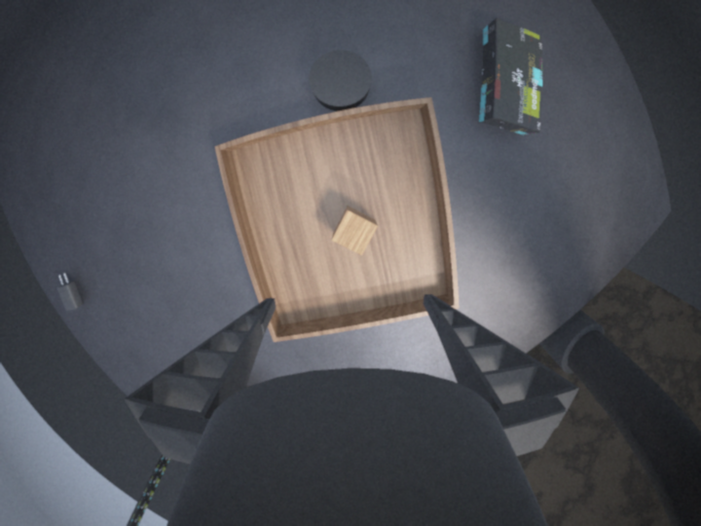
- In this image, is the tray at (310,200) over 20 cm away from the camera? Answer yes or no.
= Yes
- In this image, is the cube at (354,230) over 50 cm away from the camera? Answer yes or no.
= No
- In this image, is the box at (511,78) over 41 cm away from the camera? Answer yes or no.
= No
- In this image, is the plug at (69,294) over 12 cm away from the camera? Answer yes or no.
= Yes
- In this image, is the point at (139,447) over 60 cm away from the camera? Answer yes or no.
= Yes
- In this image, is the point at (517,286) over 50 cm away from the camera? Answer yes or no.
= No
